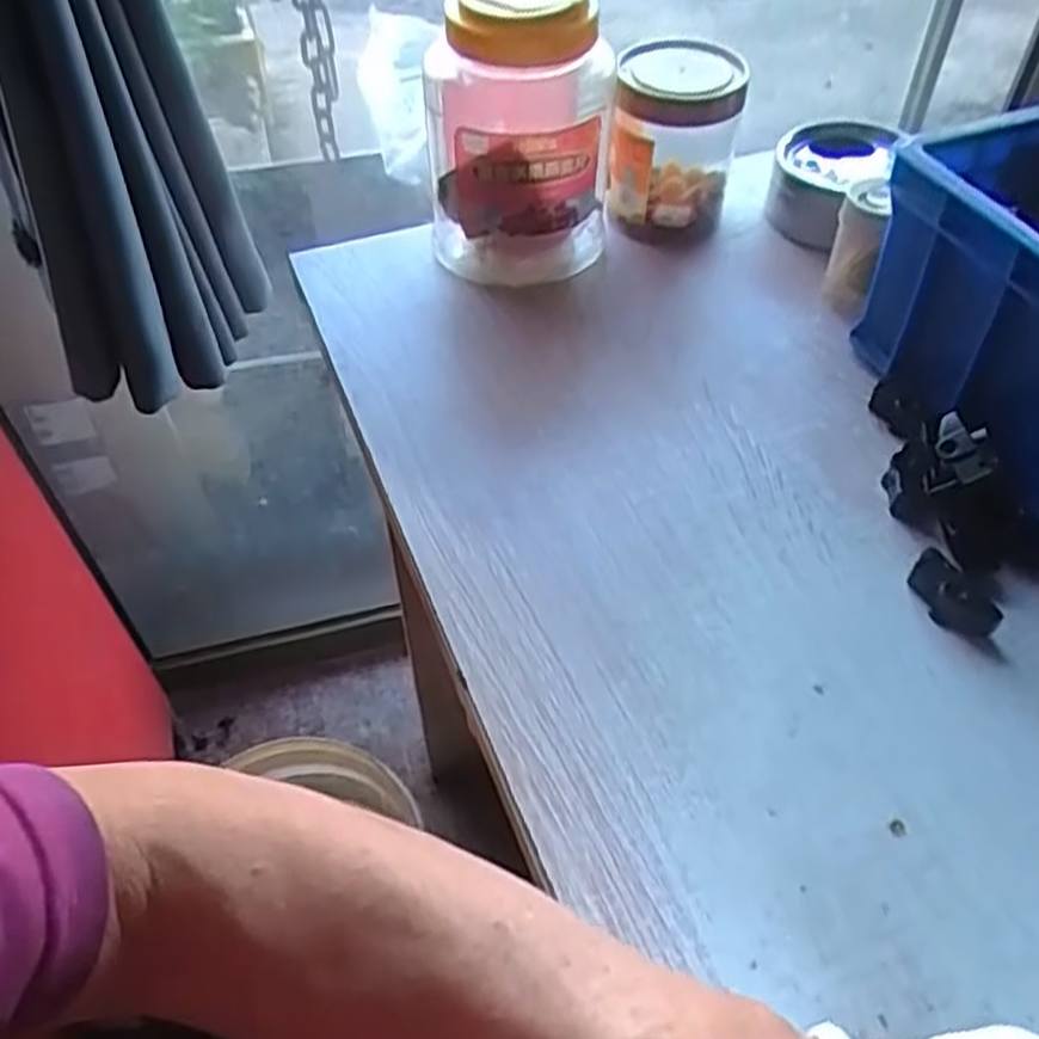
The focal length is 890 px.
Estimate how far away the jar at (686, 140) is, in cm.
61.8
